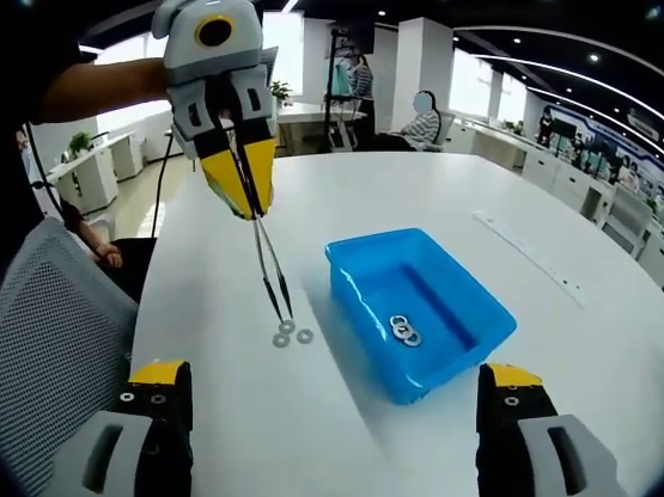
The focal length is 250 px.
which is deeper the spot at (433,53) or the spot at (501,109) the spot at (501,109)
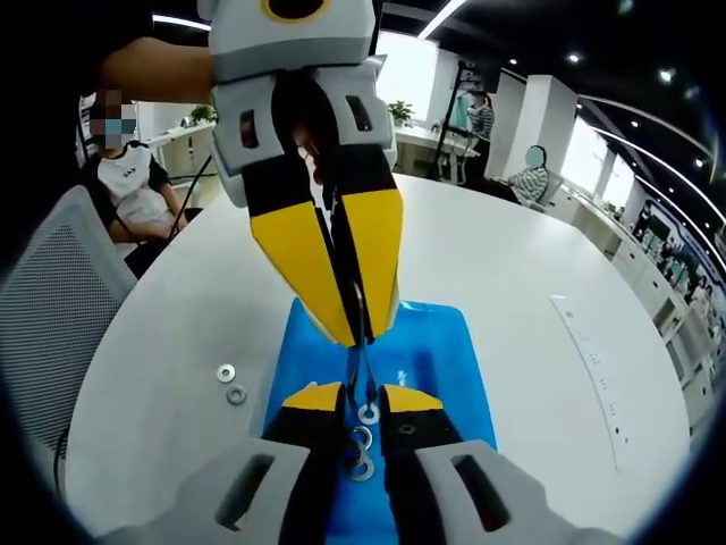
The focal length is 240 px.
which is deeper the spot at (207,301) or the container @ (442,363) the spot at (207,301)
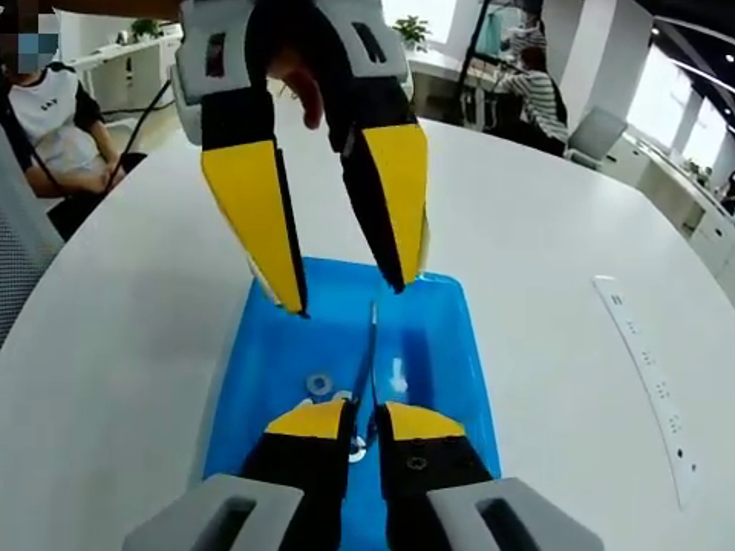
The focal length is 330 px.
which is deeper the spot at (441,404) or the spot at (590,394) the spot at (590,394)
